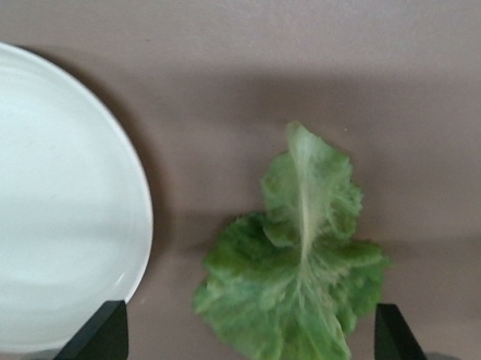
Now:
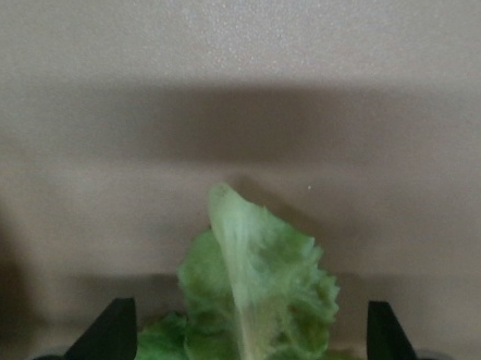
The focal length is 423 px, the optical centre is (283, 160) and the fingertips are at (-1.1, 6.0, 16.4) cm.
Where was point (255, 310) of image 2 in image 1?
[312, 201]
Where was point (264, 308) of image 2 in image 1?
[317, 201]
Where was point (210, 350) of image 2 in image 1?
[280, 232]
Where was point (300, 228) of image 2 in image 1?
[340, 152]
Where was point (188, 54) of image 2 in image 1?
[271, 43]
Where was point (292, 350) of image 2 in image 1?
[332, 232]
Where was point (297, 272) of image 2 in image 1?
[337, 181]
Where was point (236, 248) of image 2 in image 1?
[303, 160]
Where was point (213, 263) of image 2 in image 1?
[284, 175]
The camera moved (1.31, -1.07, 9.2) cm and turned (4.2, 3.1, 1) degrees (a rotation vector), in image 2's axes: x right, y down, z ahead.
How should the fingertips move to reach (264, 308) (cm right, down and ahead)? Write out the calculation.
Same point in image 1: (317, 201)
Lens distortion: small
Corrected for the turn = (317, 201) rotated by (-4.2, -3.1, -1) degrees = (295, 232)
Disparity in y = 232 − 308 = -76 px
Pixels from centre = 232 − 160 = 72 px
Depth = (focal length × move down − pixels from centre × move ahead) ÷ disparity = (423 × (-1.07) − 72 × 9.2) ÷ (-76) = (-452.61 − 662.4) ÷ (-76) = -1115.01 ÷ (-76) = 14.7 cm
Right of the camera = (x − centre x) × depth ÷ focal length = (264 − 283) × 14.7 ÷ 423 = -0.7 cm
Down from the camera = (y − centre y) × depth ÷ focal length = (308 − 160) × 14.7 ÷ 423 = 5.1 cm
From the fingertips = (right, down, depth) − fingertips = (-0.7, 5.1, 14.7) − (-1.1, 6.0, 16.4) = (0.4, -0.9, -1.7) cm
Would closing now pinch that exact spot? yes
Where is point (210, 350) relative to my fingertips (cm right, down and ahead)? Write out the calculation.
Same point in image 1: (280, 232)
Lens distortion: small
Corrected for the turn = (280, 232) rotated by (-4.2, -3.1, -1) degrees = (258, 265)
Disparity in y = 265 − 350 = -85 px
Pixels from centre = 265 − 160 = 105 px
Depth = (focal length × move down − pixels from centre × move ahead) ÷ disparity = (423 × (-1.07) − 105 × 9.2) ÷ (-85) = (-452.61 − 966) ÷ (-85) = -1418.61 ÷ (-85) = 16.7 cm
Right of the camera = (x − centre x) × depth ÷ focal length = (210 − 283) × 16.7 ÷ 423 = -2.9 cm
Down from the camera = (y − centre y) × depth ÷ focal length = (350 − 160) × 16.7 ÷ 423 = 7.5 cm
From the fingertips = (right, down, depth) − fingertips = (-2.9, 7.5, 16.7) − (-1.1, 6.0, 16.4) = (-1.8, 1.5, 0.3) cm
Would closing now pinch that exact spot? maybe
